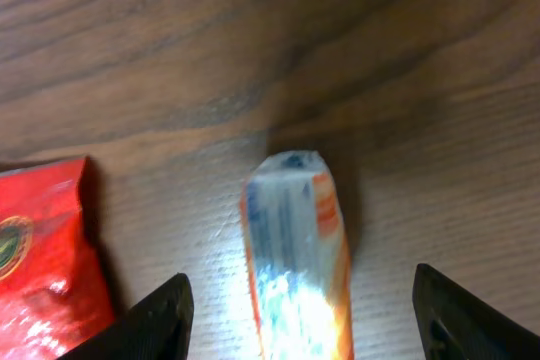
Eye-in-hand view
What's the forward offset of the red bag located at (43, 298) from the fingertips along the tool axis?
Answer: I'd say 27 millimeters.
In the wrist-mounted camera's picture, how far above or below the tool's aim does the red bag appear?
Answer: 28 millimeters down relative to the gripper axis.
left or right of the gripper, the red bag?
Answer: My answer: left.
